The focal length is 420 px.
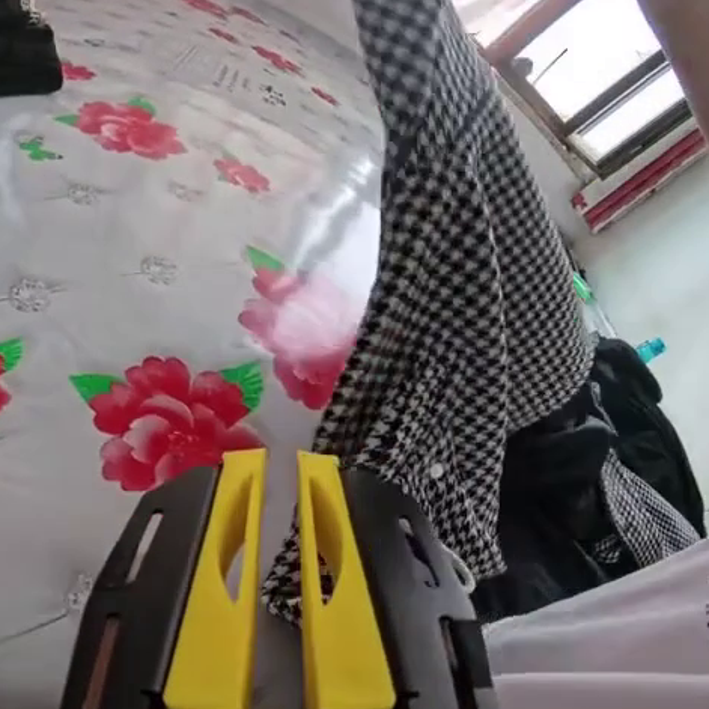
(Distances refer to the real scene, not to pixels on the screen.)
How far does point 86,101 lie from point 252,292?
37.6 centimetres

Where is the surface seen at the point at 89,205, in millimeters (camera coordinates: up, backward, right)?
(160, -360, -249)

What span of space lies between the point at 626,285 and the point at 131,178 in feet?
7.762

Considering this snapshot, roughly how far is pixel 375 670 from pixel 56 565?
0.222 metres

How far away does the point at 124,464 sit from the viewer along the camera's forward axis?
24.5 cm

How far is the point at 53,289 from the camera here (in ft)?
0.934

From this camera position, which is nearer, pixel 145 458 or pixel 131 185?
pixel 145 458

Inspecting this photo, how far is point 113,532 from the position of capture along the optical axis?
21.4cm

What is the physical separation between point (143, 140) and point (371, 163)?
586 mm

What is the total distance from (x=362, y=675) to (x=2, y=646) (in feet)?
0.734

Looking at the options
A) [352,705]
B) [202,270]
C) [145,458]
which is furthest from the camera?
[202,270]

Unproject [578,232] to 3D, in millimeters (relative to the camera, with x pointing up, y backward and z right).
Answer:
(735, -2263, 1268)

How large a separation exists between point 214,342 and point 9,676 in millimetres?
293

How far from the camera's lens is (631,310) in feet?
6.624

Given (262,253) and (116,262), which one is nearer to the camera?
(116,262)

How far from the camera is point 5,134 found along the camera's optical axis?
0.341 m

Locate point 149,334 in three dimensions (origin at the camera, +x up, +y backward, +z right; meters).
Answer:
(0.021, -0.319, -0.163)

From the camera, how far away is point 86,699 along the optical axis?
0.043 metres

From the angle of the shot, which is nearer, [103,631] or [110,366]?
[103,631]

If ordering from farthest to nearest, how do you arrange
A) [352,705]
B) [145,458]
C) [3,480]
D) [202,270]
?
1. [202,270]
2. [145,458]
3. [3,480]
4. [352,705]

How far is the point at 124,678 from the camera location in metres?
0.048

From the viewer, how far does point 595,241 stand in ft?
7.481

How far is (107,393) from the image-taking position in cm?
26.6
